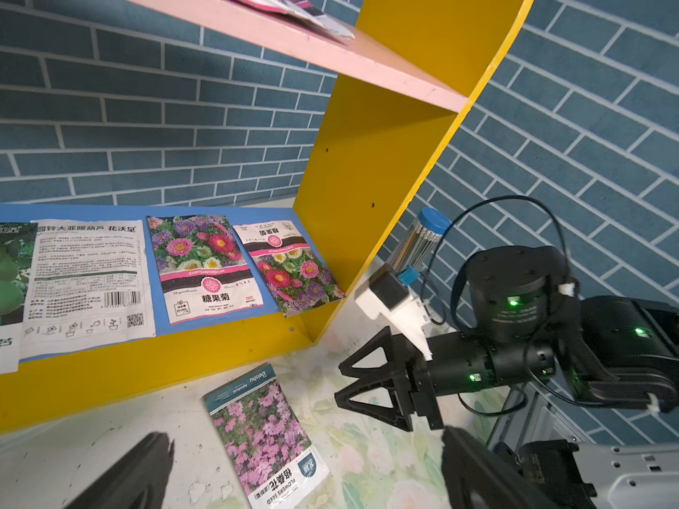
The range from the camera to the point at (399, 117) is 34.4 cm.
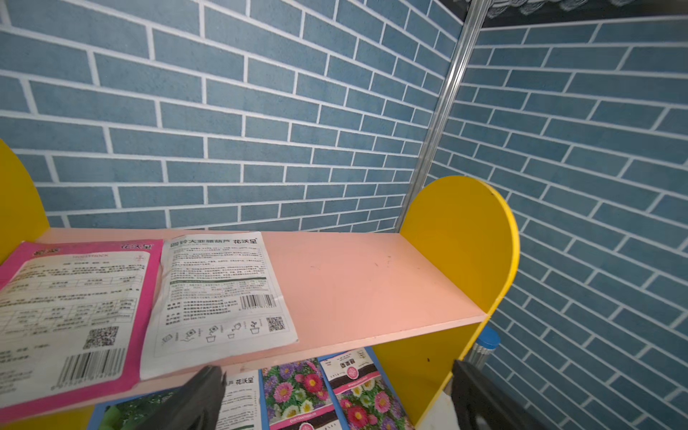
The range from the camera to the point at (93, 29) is 28.1 cm.
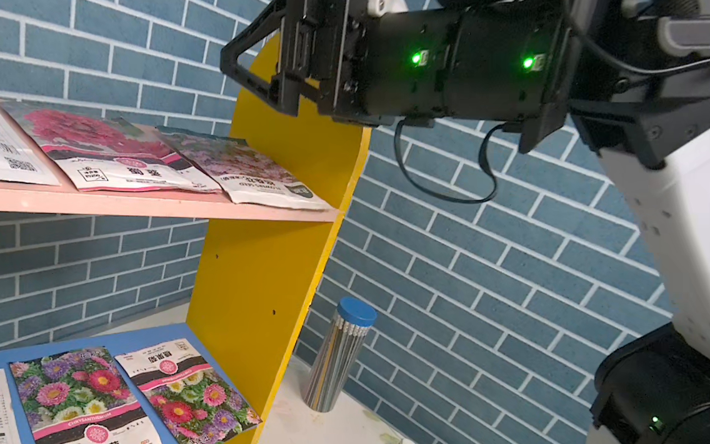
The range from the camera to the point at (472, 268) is 79.2 cm.
